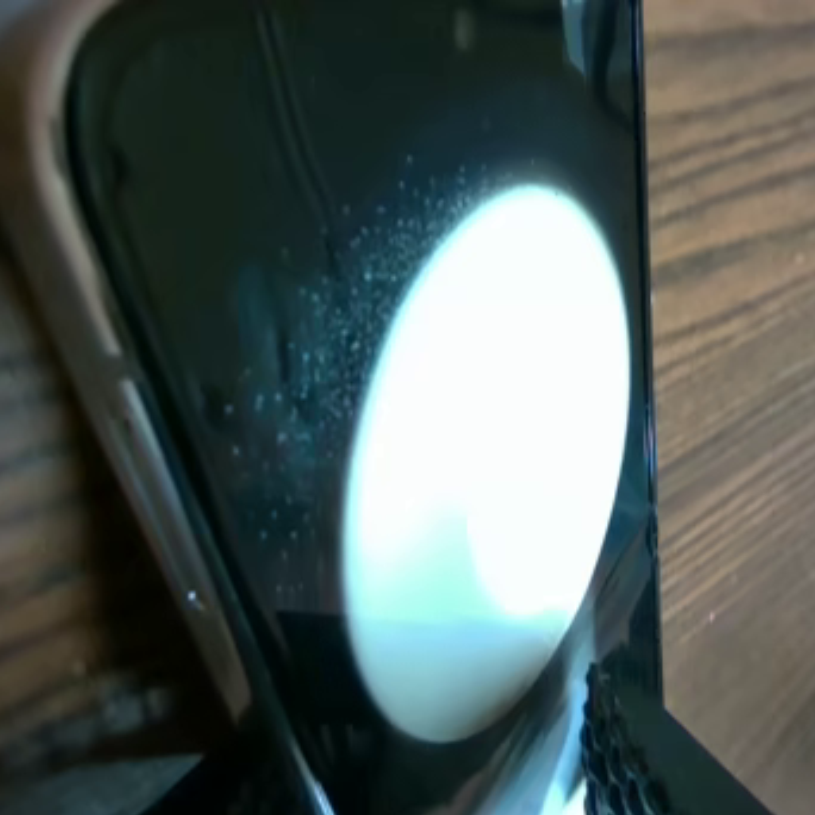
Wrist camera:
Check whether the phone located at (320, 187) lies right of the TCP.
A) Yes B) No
B) No

